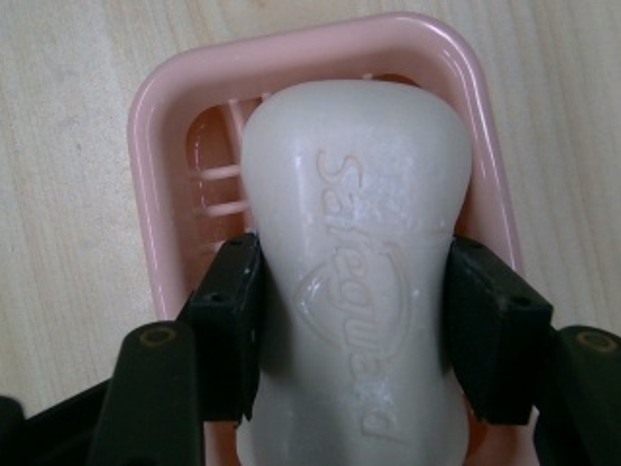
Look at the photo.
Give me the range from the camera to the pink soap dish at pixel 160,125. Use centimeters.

9.6 cm

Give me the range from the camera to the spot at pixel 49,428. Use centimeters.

6.0 cm

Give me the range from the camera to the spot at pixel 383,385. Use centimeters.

7.0 cm

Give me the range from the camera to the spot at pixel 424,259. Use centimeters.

7.3 cm

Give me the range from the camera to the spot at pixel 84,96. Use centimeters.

12.9 cm

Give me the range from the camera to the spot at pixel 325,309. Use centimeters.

7.1 cm

